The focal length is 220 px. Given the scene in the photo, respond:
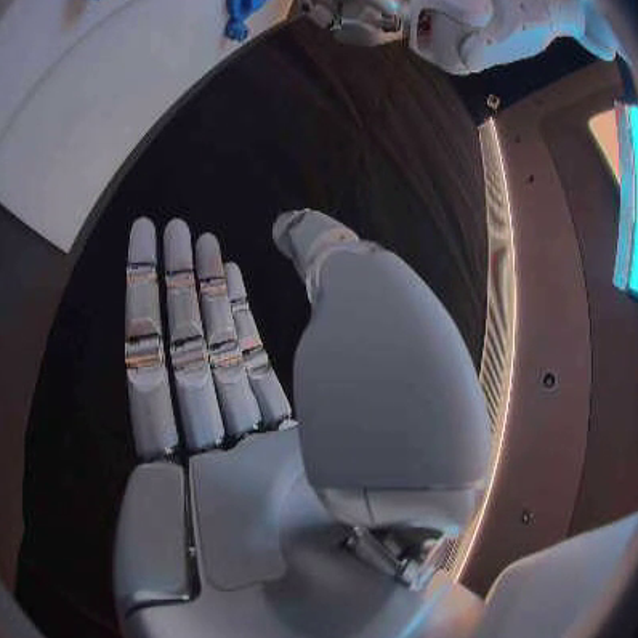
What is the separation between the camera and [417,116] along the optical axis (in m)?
1.01

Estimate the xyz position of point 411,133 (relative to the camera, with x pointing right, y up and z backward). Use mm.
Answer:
(525, 799, -957)

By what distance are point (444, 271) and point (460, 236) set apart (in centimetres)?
30.8

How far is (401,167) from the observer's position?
878 mm

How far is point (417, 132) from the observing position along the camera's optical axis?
989 mm

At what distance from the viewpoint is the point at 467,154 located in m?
1.30

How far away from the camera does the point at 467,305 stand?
108.9 cm

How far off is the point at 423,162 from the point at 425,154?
0.215ft

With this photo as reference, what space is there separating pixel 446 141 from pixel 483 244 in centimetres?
62.6

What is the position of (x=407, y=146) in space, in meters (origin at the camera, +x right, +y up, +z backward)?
(0.476, 0.701, -0.928)

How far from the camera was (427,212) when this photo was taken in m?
0.95

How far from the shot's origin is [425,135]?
3.366 ft

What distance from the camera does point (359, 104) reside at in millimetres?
794

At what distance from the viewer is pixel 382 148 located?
0.83 metres

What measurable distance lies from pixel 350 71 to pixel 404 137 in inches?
15.34

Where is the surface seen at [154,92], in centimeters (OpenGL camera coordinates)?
(-13.2, 14.9, -10.3)

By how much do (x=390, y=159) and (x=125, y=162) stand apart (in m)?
1.00
